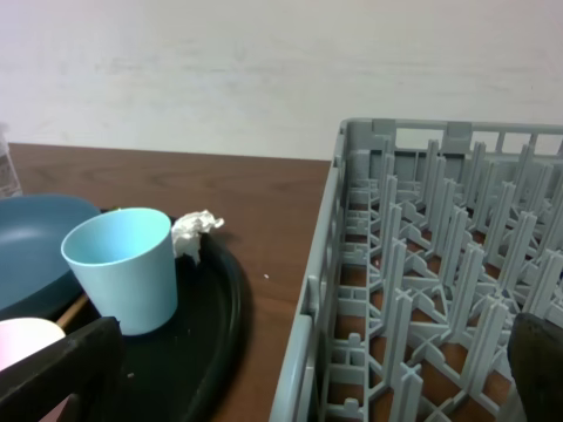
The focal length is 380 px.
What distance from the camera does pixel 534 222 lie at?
295 millimetres

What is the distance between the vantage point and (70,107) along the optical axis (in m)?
0.688

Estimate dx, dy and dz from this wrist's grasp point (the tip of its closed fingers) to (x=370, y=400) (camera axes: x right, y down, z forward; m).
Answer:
(0.050, 0.090, 0.151)

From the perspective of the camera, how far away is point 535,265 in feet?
1.115

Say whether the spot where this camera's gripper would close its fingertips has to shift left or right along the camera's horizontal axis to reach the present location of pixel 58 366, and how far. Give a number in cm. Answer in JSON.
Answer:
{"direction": "left", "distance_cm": 4.9}

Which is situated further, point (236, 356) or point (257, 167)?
point (257, 167)

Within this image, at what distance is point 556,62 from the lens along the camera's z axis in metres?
0.477

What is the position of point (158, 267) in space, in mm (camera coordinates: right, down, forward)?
(-90, 42, 290)

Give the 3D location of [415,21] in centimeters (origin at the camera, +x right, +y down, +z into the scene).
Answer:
(18.2, -25.6, 49.6)

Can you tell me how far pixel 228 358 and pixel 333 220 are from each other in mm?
133

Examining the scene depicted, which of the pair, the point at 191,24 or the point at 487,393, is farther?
the point at 191,24

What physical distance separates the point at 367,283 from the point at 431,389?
108 mm

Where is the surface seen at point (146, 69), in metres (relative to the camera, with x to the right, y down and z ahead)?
(-0.213, -0.224, 0.620)

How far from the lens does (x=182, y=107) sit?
0.637 meters

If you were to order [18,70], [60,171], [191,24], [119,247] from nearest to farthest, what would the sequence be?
[119,247], [191,24], [60,171], [18,70]

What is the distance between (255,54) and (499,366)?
0.502m

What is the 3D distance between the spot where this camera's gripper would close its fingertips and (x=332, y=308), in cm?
20.4

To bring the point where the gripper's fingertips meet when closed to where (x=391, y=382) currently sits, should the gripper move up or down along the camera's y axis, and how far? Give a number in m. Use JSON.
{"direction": "down", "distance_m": 0.083}

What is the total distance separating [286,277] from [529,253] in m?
0.251

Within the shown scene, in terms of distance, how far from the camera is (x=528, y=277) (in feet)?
1.089

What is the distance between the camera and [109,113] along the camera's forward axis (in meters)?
0.675

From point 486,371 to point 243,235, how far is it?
289 mm

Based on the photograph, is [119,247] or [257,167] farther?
[257,167]

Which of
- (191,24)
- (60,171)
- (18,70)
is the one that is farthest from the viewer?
(18,70)

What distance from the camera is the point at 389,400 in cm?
24.8

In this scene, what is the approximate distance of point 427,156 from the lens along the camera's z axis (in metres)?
0.455

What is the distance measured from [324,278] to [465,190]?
0.302 m
